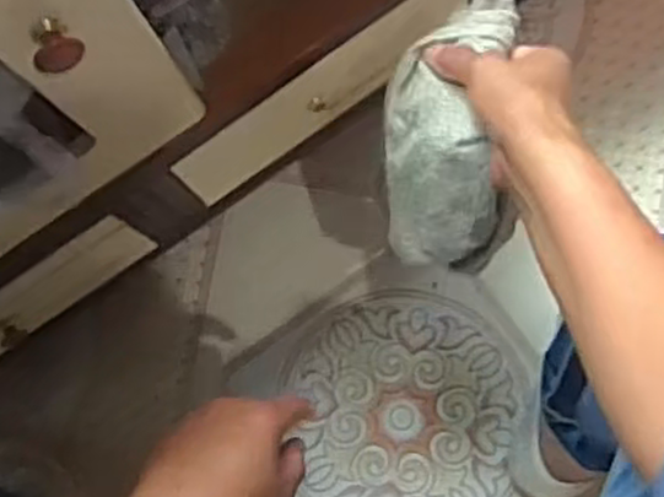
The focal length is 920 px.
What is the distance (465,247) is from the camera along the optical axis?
62.0 cm

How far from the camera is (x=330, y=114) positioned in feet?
2.66

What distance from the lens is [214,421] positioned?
48.7 centimetres

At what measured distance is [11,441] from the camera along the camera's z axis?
0.86m

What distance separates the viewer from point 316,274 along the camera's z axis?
2.943 feet

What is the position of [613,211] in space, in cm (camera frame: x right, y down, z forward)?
(14.1, -1.8, 47.0)

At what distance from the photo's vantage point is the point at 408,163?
0.61 m

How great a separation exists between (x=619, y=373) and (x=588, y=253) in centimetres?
6.1

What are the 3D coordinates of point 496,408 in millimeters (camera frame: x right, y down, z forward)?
(154, 150, 865)

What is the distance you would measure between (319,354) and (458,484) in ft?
0.58

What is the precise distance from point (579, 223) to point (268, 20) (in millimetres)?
306

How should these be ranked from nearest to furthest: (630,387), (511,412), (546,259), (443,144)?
1. (630,387)
2. (546,259)
3. (443,144)
4. (511,412)

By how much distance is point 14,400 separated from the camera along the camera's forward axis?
34.11 inches

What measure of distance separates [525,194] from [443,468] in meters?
0.42

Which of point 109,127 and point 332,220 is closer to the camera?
point 109,127

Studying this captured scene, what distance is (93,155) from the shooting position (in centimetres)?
57.3

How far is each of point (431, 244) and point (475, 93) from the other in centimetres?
11.9

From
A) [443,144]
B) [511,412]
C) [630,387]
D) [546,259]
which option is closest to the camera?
[630,387]

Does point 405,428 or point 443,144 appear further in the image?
point 405,428

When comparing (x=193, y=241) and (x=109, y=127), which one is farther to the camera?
(x=193, y=241)

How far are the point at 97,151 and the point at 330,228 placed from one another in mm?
361

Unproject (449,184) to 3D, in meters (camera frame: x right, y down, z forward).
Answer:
(0.075, -0.040, 0.589)

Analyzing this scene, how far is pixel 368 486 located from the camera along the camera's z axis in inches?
34.25
